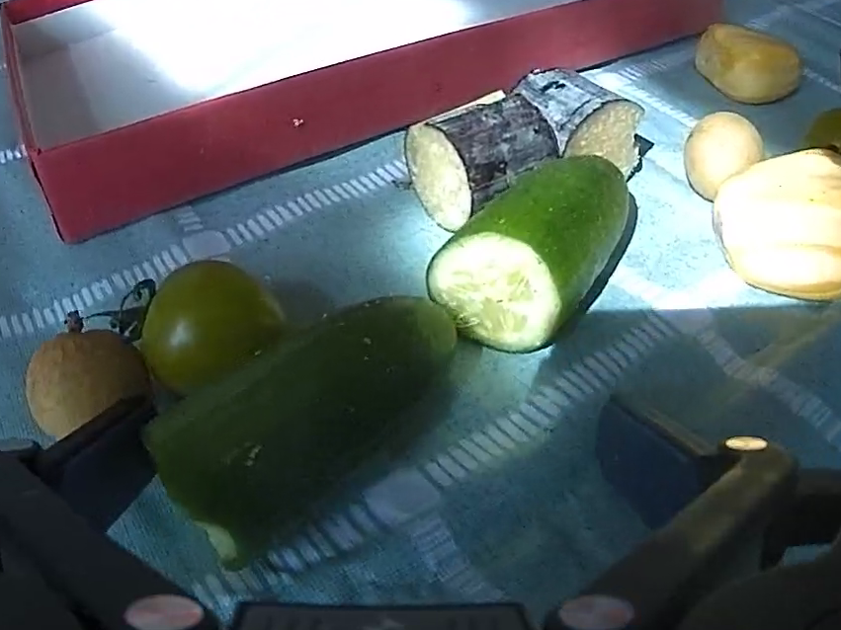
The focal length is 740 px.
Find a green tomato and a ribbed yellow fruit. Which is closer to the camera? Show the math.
Green tomato: pixel (206, 318), depth ≈ 15.4 cm
Ribbed yellow fruit: pixel (789, 235), depth ≈ 18.1 cm
Depths: 15.4 < 18.1
Closer: green tomato
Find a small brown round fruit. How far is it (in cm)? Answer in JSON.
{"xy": [83, 377], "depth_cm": 14.7}
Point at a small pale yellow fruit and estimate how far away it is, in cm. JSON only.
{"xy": [719, 150], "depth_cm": 21.3}
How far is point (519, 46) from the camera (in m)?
0.27
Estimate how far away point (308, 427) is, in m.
0.13
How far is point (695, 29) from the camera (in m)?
0.32
